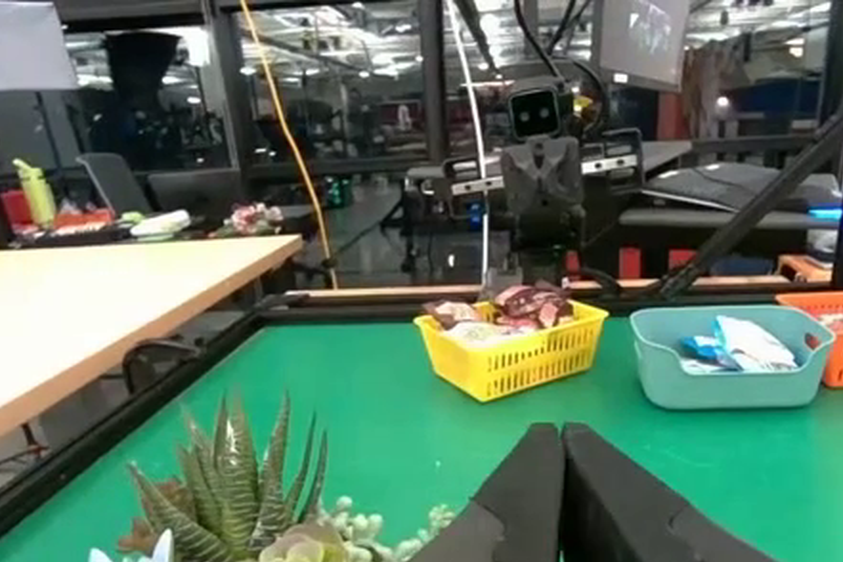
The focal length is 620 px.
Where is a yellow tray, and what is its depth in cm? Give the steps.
Location: (492, 371)
Endpoints: (431, 360), (596, 344)
Size in pixels = √((596 − 431)² + (360 − 344)²) = 166 px
Actual size ≈ 15.5 cm
Distance from the camera = focal length × actual size ÷ size in pixels = 620 × 15.5 ÷ 166 = 57.9 cm
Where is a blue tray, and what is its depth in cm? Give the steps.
Location: (679, 390)
Endpoints: (637, 357), (826, 357)
Size in pixels = 826 − 637 = 189 px
Actual size ≈ 14.4 cm
Distance from the camera = focal length × actual size ÷ size in pixels = 620 × 14.4 ÷ 189 = 47.2 cm
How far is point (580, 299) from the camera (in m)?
0.776
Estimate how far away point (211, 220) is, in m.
2.220
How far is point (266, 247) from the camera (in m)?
1.179
